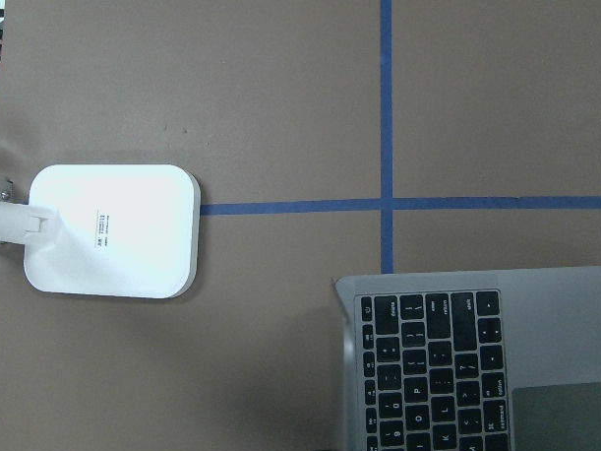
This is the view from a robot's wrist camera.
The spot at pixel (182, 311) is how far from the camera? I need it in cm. 41.7
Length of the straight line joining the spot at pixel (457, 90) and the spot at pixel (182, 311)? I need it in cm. 30.9
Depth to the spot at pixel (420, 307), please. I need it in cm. 36.2
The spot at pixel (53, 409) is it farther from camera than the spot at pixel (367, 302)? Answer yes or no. Yes
